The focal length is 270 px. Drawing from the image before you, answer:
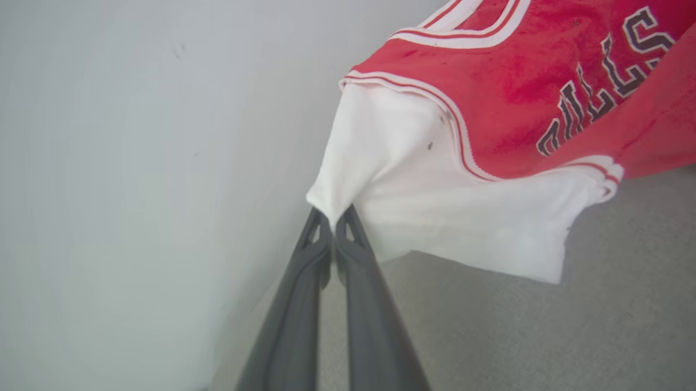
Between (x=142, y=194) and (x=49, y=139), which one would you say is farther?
(x=142, y=194)

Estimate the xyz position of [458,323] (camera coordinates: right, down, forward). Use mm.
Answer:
(109, 131, 253)

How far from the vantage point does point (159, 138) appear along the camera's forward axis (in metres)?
0.357

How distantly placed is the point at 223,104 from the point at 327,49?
0.185 m

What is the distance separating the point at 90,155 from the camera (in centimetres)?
32.0

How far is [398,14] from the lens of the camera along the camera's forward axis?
464 mm

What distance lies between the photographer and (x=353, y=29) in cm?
43.3

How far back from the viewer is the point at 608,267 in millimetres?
219

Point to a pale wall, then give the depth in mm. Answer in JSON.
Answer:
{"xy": [136, 135], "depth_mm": 339}

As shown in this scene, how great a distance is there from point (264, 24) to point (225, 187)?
24.9 centimetres

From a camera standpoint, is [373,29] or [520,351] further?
[373,29]

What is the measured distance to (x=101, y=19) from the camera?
260 mm

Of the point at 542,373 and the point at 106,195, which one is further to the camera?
the point at 106,195

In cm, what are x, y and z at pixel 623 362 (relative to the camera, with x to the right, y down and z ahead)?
(22.1, 13.9, 19.3)

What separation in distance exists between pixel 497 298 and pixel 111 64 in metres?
0.475

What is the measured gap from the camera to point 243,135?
0.426 metres

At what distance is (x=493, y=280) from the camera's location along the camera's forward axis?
0.254 m

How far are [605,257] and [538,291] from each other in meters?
0.064
